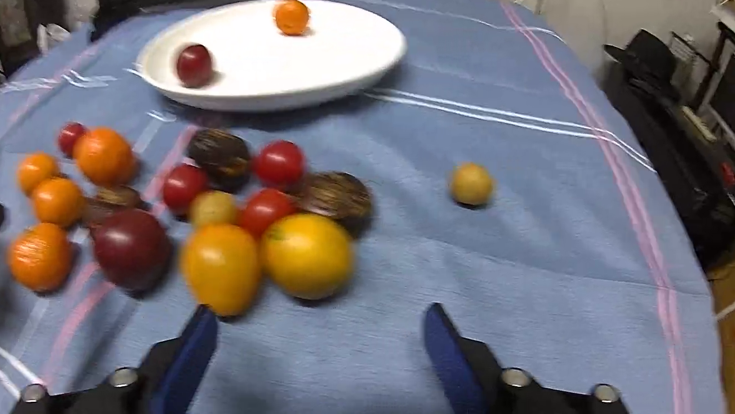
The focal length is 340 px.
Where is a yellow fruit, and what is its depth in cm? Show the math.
Location: (305, 251)
Opposite edges: (261, 256), (353, 256)
Size in pixels = 353 - 261 = 92 px
Actual size ~ 4.0 cm
Distance from the camera = focal length * actual size / size in pixels = 340 * 4.0 / 92 = 14.8 cm
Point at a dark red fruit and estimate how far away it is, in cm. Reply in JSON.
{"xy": [194, 68], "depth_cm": 25.6}
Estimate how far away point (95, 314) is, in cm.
14.8
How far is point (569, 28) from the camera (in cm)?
80.7
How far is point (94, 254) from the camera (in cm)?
14.3
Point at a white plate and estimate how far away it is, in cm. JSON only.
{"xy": [265, 70], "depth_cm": 29.9}
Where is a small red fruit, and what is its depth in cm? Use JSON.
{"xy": [74, 131], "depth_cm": 22.8}
